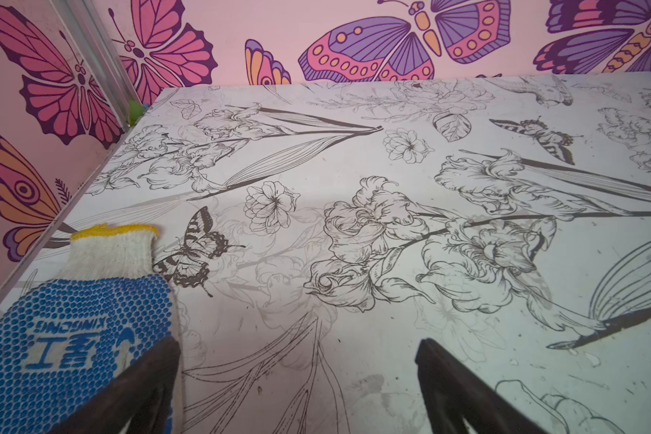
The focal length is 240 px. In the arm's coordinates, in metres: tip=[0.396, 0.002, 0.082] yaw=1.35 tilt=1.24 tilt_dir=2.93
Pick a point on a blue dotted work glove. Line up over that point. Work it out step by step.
Blue dotted work glove: pixel (64, 339)
Where the gripper would land: (305, 390)
Gap right in the picture ≈ -0.158 m
Gap up in the picture ≈ 0.026 m
Picture right, in the arm's axes = (cos(yaw), sin(yaw)) = (cos(1.35), sin(1.35)) = (0.219, 0.976)
Picture up, in the arm's axes = (-sin(yaw), cos(yaw)) = (-0.976, 0.219)
Move = gap right × picture right + gap up × picture up = -0.158 × (0.219, 0.976) + 0.026 × (-0.976, 0.219) = (-0.060, -0.149) m
Goal = tip + move = (0.396, 0.002) + (-0.060, -0.149) = (0.336, -0.147) m
Length of the move = √((-0.060)² + (-0.149)²) = 0.161 m
Lined up to begin with (within 0.02 m)? 0.161 ≥ 0.02, so no
